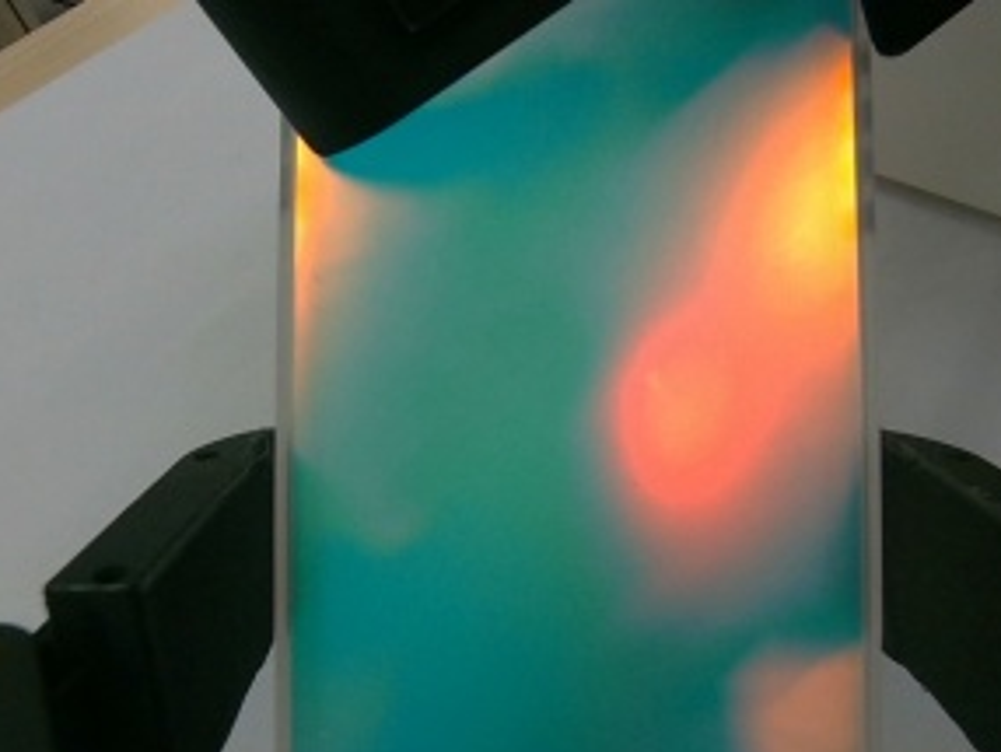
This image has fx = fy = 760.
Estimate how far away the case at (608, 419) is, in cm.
7.9
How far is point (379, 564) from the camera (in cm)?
7.8
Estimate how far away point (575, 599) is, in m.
0.08
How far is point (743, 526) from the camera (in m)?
0.08
